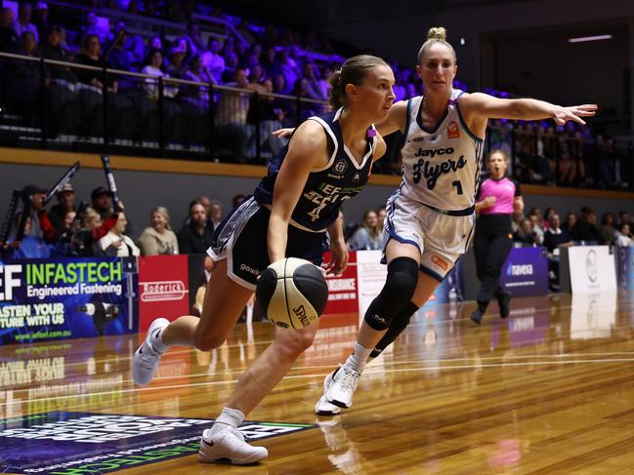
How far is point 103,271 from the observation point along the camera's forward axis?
10892 millimetres

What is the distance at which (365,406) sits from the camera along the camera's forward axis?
5.57 metres

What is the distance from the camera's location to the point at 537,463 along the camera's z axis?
151 inches

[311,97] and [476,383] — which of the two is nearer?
[476,383]

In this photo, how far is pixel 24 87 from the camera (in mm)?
11916

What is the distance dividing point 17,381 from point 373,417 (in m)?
3.20

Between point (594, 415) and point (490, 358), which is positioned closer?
point (594, 415)

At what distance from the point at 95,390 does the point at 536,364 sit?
3.22 m

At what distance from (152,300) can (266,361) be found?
24.5ft

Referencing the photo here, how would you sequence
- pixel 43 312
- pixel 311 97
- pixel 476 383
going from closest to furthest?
1. pixel 476 383
2. pixel 43 312
3. pixel 311 97

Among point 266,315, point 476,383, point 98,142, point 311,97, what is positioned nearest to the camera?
point 266,315

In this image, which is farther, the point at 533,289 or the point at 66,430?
the point at 533,289

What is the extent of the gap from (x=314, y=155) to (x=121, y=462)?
1.50m

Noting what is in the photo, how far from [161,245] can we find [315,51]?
938 cm

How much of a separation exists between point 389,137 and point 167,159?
11.7 feet

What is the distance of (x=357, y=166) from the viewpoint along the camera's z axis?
435 cm

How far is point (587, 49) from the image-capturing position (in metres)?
28.7

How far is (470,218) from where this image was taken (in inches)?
230

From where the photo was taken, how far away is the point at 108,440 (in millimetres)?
4555

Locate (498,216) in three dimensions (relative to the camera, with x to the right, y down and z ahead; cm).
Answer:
(207, -25, 1119)

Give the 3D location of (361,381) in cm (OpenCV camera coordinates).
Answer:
(30, 98, 664)

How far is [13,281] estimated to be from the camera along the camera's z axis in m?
10.1

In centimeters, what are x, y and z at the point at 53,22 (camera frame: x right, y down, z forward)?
(-399, -325, 1481)
